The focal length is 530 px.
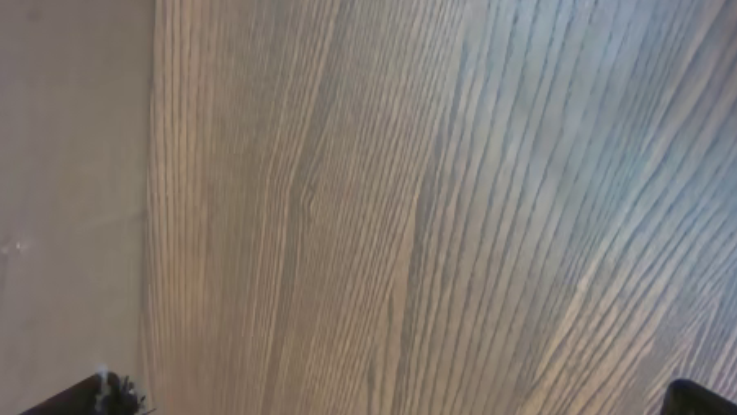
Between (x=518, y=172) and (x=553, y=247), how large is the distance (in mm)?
53

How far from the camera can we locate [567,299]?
0.337 meters

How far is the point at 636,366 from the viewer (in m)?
0.327

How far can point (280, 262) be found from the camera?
1.458 ft

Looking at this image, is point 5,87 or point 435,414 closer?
point 5,87

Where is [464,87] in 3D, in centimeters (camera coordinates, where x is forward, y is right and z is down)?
(32.9, 6.1, -7.5)

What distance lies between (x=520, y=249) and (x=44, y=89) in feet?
1.150

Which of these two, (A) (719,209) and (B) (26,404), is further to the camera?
(B) (26,404)

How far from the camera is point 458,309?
0.377 metres

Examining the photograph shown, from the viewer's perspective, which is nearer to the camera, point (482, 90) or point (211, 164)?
point (482, 90)

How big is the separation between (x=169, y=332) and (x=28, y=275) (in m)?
0.144

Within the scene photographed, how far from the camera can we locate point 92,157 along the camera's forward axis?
440mm

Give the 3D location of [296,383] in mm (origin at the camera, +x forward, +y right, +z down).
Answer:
(477, -63, 157)

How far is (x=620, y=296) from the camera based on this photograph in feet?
1.049

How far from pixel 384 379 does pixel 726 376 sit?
24.0cm

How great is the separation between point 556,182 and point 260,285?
265 millimetres

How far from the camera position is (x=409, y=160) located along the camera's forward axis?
1.189 feet

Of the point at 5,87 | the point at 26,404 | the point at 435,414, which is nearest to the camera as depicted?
the point at 5,87

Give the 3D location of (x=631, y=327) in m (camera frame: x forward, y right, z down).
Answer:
(0.322, 0.166, 0.076)

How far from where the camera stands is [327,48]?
0.367m

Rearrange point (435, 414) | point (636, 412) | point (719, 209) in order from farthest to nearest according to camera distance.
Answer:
point (435, 414) → point (636, 412) → point (719, 209)

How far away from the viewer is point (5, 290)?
42.8cm

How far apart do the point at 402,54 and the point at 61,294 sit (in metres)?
0.356
